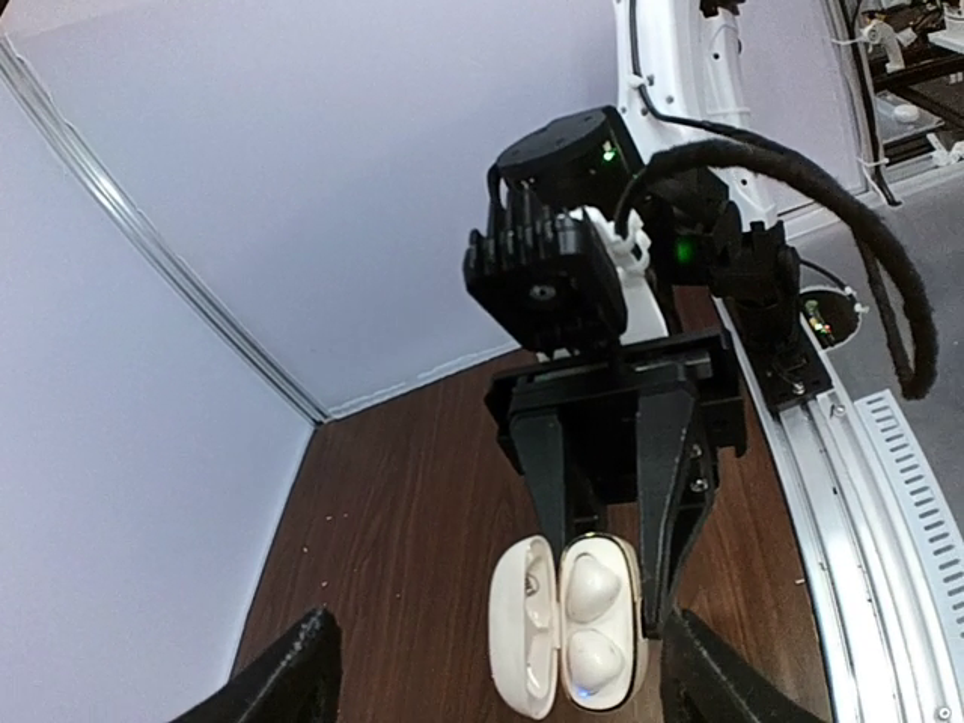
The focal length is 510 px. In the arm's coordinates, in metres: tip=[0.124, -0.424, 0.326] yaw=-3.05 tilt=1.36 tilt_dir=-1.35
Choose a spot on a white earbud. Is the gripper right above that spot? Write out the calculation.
White earbud: pixel (594, 588)
Spot straight below the gripper: (587, 690)
Error right in the picture ≈ 0.009 m
Error up in the picture ≈ 0.025 m
Picture right, in the arm's axes = (cos(yaw), sin(yaw)) = (cos(-3.05), sin(-3.05)) = (-0.996, -0.091)
Picture up, in the arm's axes = (-sin(yaw), cos(yaw)) = (0.091, -0.996)
Move = error right * picture right + error up * picture up = 0.009 * (-0.996, -0.091) + 0.025 * (0.091, -0.996) = (-0.007, -0.026) m
Target = tip + move = (0.124, -0.424) + (-0.007, -0.026) = (0.117, -0.450) m
Distance to move = sqrt((-0.007)^2 + (-0.026)^2) = 0.027 m
Lined up (within 0.02 m)? 0.027 >= 0.02, so no
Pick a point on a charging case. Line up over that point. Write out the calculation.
Charging case: pixel (533, 628)
Spot straight below the gripper: (587, 690)
Error right in the picture ≈ -0.009 m
Error up in the picture ≈ 0.018 m
Picture right, in the arm's axes = (cos(yaw), sin(yaw)) = (cos(-3.05), sin(-3.05)) = (-0.996, -0.091)
Picture up, in the arm's axes = (-sin(yaw), cos(yaw)) = (0.091, -0.996)
Move = error right * picture right + error up * picture up = -0.009 * (-0.996, -0.091) + 0.018 * (0.091, -0.996) = (0.011, -0.017) m
Target = tip + move = (0.124, -0.424) + (0.011, -0.017) = (0.135, -0.441) m
Distance to move = sqrt(0.011^2 + (-0.017)^2) = 0.02025 m
Already lined up (within 0.02 m)? 0.02025 >= 0.02, so no
